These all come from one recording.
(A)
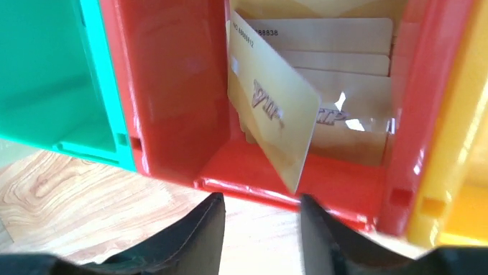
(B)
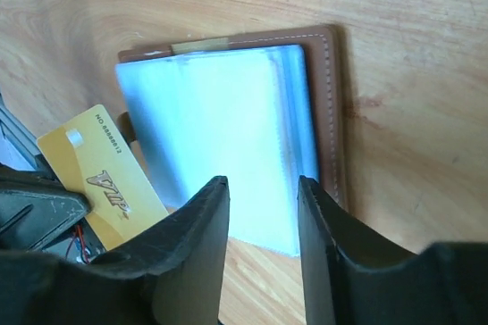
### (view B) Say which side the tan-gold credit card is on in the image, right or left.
left

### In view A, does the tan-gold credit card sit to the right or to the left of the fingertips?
right

